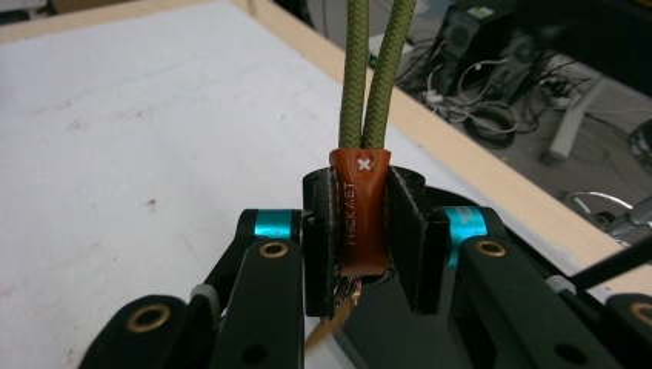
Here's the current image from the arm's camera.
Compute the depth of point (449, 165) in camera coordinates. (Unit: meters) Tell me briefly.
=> The depth is 0.368 meters.
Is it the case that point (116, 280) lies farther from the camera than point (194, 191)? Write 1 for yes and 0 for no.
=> 0
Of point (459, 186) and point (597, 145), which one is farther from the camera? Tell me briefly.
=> The more distant is point (597, 145).
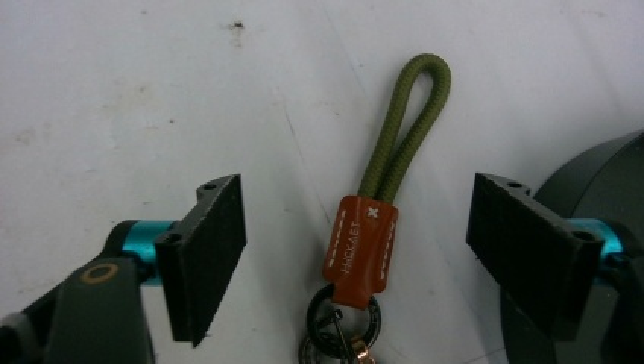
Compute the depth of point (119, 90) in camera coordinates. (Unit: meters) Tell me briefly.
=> The depth is 0.144 meters.
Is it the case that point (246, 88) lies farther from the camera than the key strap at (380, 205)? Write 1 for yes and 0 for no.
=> 1
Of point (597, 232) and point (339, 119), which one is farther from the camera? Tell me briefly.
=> The more distant is point (339, 119).
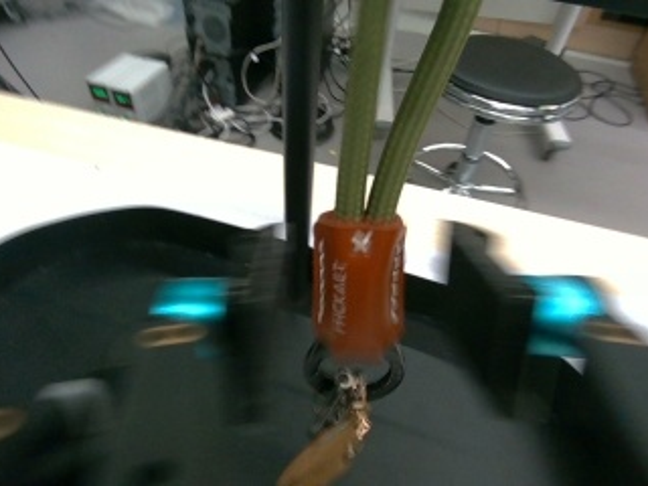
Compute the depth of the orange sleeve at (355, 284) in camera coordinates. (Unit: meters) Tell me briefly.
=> The depth is 0.093 meters.
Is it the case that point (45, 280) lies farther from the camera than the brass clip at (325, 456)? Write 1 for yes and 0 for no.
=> 1
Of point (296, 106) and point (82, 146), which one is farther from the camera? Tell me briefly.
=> The more distant is point (82, 146).
